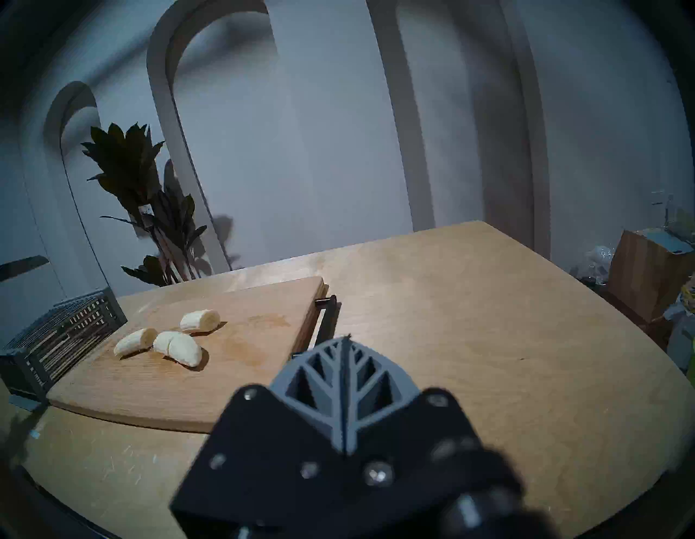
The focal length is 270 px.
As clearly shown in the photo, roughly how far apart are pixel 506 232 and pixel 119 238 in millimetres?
2837

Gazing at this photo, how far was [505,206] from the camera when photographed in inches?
61.30

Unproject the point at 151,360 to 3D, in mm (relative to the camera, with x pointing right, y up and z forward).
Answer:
(-236, -109, 295)

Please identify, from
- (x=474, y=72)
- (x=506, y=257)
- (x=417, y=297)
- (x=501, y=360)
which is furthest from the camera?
(x=474, y=72)

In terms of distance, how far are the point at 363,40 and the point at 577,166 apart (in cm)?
131.9

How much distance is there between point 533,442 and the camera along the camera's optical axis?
13.4 cm

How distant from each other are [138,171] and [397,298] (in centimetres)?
169.3

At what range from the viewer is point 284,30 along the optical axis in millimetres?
1161

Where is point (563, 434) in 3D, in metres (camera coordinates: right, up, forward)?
(0.132, -0.099, 0.130)

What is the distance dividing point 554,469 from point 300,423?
0.15 metres

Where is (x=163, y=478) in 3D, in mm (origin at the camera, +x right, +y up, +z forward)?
(-135, -156, 162)

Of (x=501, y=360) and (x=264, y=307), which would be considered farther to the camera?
(x=264, y=307)

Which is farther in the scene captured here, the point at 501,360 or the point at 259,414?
the point at 501,360

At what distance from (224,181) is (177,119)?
1.647ft

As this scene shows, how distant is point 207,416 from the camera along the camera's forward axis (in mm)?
195

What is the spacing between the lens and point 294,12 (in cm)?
111.6

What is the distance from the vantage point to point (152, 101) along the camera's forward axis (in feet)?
4.30

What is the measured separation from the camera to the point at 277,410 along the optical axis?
2.60 inches

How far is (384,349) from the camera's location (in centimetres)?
24.9

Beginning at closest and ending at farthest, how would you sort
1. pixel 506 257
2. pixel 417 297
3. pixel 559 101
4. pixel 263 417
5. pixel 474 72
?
pixel 263 417
pixel 417 297
pixel 506 257
pixel 559 101
pixel 474 72

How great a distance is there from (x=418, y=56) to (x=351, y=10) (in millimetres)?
440

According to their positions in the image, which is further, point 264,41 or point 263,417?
point 264,41

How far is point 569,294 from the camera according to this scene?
246 millimetres
